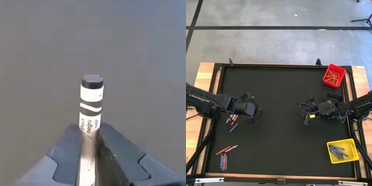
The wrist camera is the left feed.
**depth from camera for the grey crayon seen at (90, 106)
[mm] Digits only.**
95

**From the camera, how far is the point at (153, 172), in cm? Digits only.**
6.6

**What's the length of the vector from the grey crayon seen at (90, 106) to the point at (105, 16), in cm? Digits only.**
16.2

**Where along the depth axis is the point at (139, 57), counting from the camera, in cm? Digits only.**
22.6

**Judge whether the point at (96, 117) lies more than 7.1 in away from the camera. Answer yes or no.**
No.

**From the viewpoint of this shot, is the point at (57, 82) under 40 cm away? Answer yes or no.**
Yes.

